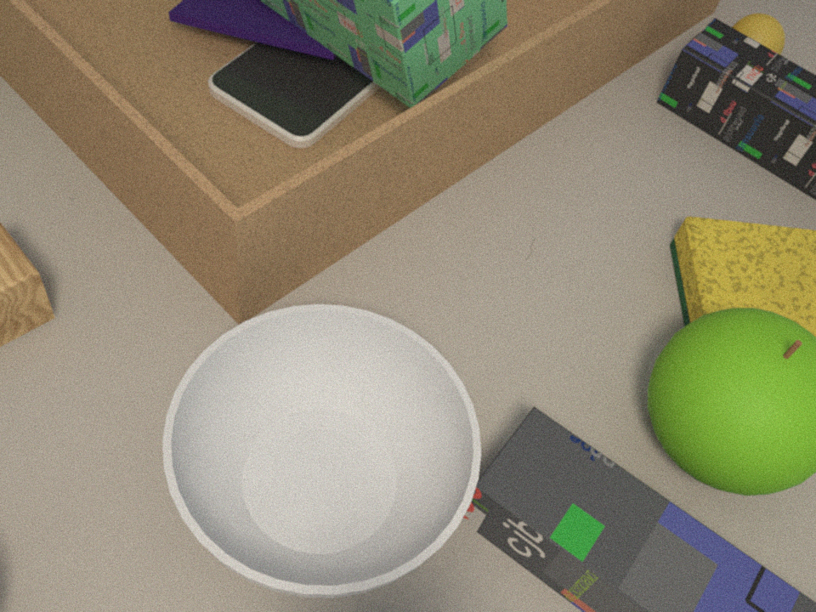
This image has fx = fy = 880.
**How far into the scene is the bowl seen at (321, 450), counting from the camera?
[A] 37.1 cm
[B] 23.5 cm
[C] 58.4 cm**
A

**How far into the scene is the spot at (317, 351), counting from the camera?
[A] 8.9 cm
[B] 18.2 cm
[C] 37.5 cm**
C

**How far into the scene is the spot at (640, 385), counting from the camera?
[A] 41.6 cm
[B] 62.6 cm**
A

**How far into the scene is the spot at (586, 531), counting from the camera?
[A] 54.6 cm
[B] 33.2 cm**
B

